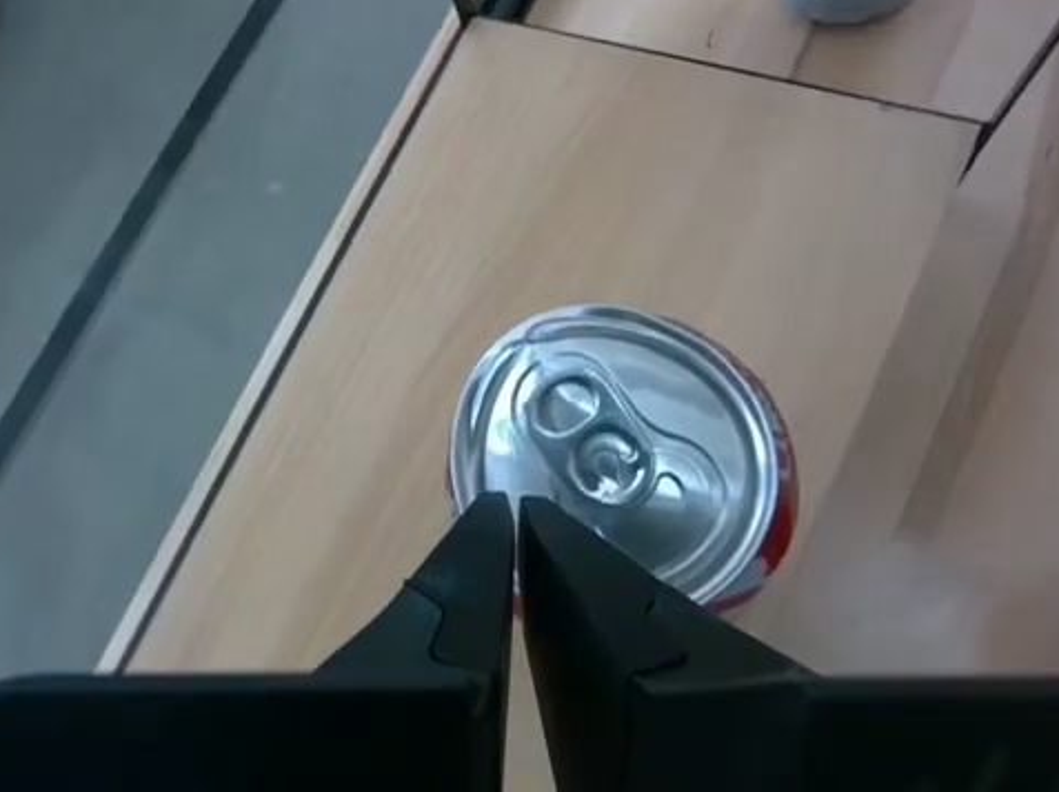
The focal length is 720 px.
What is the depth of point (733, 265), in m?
0.247
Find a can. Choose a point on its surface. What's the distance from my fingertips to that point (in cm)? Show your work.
Where the fingertips would meet: at (514, 525), depth: about 11.0 cm
Can: at (616, 422), depth: about 11.1 cm
Ahead = object depth - fingertip depth = 11.1 - 11.0 = 0.1 cm
Right of the fingertips: about 1.6 cm
Down from the fingertips: about -1.6 cm
Straight-line distance = sqrt(ahead^2 + right^2 + down^2) = sqrt(0.1^2 + 1.6^2 + (-1.6)^2) = 2.3 cm
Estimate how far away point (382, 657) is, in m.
0.060
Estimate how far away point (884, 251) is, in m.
0.233
